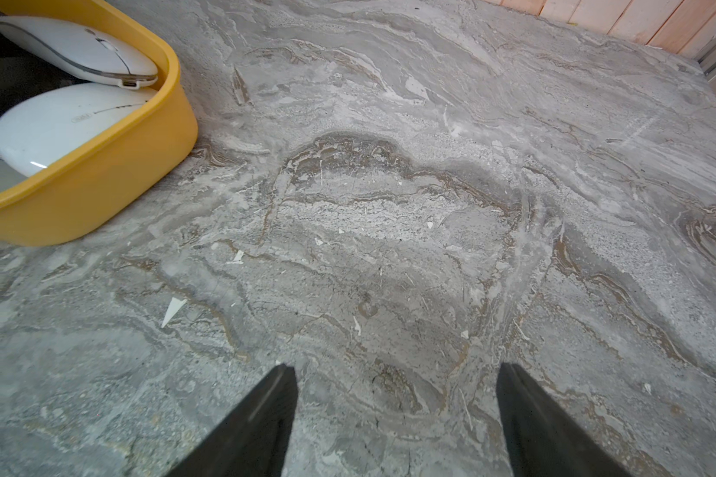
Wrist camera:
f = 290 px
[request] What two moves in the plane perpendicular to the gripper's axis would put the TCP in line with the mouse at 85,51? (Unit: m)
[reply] 0.222 m left / 0.092 m up
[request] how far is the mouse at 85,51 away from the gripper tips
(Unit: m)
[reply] 0.291 m
